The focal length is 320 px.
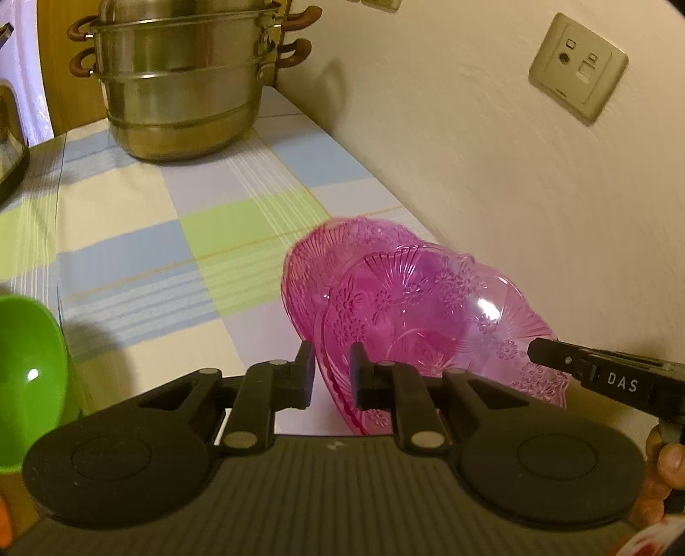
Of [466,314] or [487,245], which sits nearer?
[466,314]

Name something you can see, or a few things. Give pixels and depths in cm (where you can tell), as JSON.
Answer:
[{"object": "socket", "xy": [577, 72]}, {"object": "tall steel steamer pot", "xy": [180, 86], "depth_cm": 31.0}]

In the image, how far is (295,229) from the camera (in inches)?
14.80

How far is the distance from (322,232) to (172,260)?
16.2cm

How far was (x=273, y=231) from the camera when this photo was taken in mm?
367

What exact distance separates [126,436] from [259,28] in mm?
433

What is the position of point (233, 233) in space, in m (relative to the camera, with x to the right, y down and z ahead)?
(-0.114, -0.043, 0.351)

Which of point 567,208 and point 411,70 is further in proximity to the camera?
point 411,70

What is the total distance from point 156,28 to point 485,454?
0.431 m

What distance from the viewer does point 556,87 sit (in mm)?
216

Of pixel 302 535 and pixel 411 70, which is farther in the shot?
pixel 411 70

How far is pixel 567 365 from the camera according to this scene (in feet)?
0.482

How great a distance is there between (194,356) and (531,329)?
27.6cm

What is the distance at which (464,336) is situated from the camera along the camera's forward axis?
22.1 centimetres

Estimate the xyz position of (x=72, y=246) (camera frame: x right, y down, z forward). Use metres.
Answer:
(-0.312, -0.030, 0.286)

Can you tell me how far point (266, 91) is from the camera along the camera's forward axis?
0.602m

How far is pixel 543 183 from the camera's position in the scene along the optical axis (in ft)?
0.903

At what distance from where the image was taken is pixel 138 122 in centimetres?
33.0
